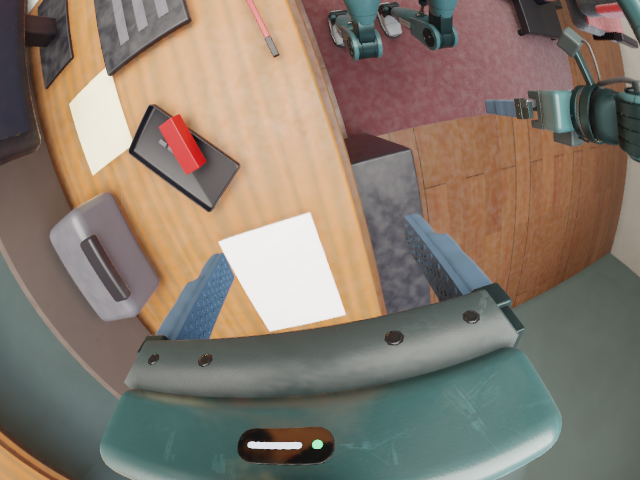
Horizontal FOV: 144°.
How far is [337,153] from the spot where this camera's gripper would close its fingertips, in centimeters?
43.3

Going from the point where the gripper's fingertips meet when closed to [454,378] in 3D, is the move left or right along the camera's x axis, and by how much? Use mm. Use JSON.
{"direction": "right", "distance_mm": 31}

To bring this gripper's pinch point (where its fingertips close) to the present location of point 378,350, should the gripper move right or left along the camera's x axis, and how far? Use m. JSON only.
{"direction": "right", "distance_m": 0.017}

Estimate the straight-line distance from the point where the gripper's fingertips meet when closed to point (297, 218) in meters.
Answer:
0.45

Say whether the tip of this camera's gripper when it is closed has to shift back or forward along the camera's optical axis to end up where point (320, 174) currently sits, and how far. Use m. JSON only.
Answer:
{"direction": "forward", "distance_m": 0.405}

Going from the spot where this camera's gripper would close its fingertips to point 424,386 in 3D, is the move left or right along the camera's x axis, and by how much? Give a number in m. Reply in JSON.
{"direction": "right", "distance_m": 0.025}

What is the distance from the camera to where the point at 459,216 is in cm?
141.1

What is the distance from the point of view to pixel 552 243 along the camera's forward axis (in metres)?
1.53

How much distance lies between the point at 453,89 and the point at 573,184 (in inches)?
54.40

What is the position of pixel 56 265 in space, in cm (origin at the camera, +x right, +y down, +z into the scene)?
(-76.1, 7.4, 45.2)

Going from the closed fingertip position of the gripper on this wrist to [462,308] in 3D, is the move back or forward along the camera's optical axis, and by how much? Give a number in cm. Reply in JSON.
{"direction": "back", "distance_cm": 9.5}

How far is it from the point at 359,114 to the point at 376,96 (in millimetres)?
129

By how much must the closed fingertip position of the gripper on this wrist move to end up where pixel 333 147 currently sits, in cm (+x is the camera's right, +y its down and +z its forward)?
(3.3, -20.6, 37.7)

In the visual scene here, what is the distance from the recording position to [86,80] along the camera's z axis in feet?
1.28

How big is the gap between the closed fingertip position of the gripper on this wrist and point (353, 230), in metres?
0.48

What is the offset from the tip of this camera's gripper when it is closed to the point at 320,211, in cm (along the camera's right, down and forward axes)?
(0.5, -7.2, 44.6)

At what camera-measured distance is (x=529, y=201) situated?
4.464 ft

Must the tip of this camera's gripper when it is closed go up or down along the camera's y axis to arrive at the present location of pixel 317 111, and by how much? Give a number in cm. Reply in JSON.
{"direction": "up", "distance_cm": 27.6}

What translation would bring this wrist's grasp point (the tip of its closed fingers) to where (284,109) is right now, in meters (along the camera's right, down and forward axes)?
(-0.071, -0.281, 0.336)

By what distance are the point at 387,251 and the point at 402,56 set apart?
39.19 inches
